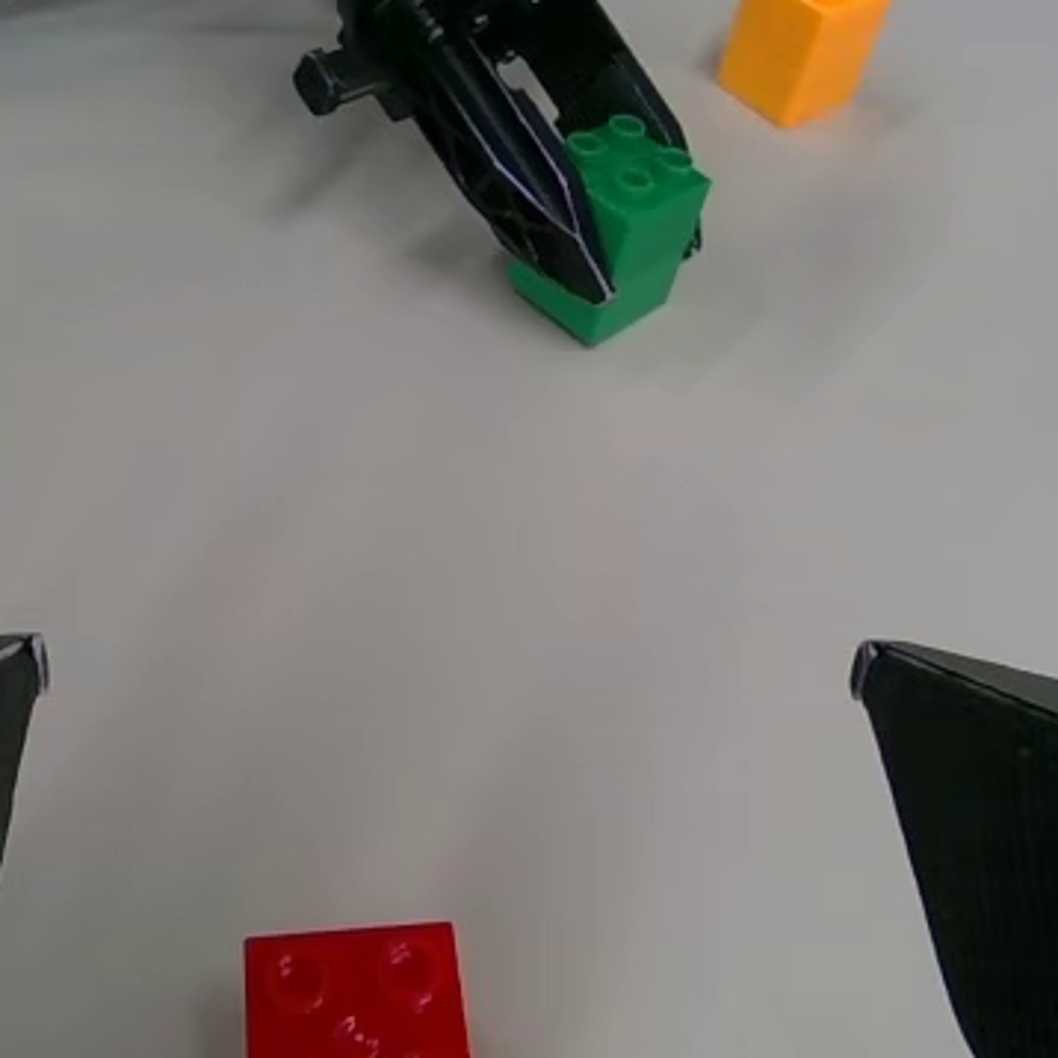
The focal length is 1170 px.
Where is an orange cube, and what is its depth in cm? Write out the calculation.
Pixel: (802, 31)
Edges: (736, 3), (867, 55)
Apparent span = √((867 − 736)² + (55 − 3)²) = 141 px
Actual span ≈ 4.0 cm
Distance from the camera = focal length × actual span / apparent span = 1170 × 4.0 / 141 = 33.2 cm
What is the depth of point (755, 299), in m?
0.29
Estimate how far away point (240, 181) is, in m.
0.32
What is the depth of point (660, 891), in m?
0.20
